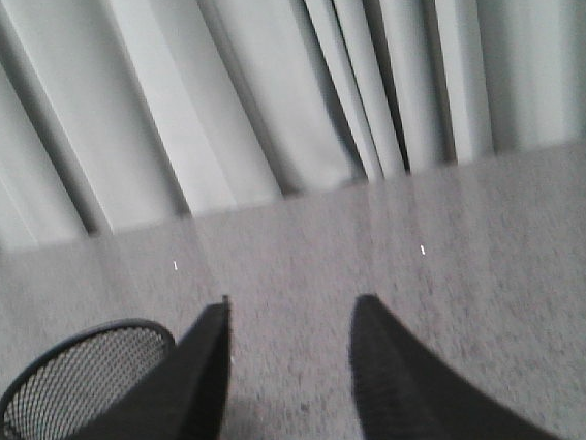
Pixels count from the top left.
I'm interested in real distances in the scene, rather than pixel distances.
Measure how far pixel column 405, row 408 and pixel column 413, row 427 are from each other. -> Roughly 0.2 inches in a straight line.
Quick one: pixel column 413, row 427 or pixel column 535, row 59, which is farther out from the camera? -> Pixel column 535, row 59 sits farther back.
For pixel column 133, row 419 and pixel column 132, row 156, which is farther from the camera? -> Pixel column 132, row 156 is more distant.
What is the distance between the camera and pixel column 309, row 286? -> About 18.0 inches from the camera.
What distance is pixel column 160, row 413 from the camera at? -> About 2.9 inches from the camera.
